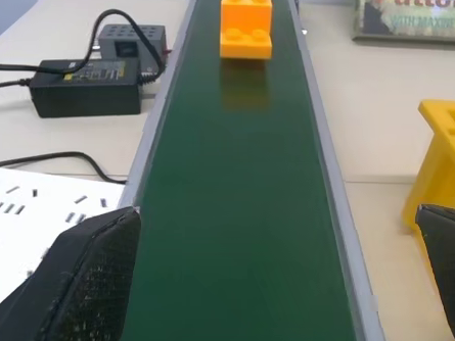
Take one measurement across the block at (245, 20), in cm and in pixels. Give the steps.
True size ≈ 3.4 cm
Endpoints: (221, 20), (271, 20)
Apparent size = 271 − 221 = 50 px
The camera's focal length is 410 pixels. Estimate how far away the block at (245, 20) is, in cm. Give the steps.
Distance = focal length × true size ÷ apparent size = 410 × 3.4 ÷ 50 = 27.9 cm
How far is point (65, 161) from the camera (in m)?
0.307
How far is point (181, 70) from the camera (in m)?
0.274
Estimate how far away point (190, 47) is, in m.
0.304
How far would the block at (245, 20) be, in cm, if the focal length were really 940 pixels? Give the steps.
Distance = focal length × true size ÷ apparent size = 940 × 3.4 ÷ 50 = 63.9 cm
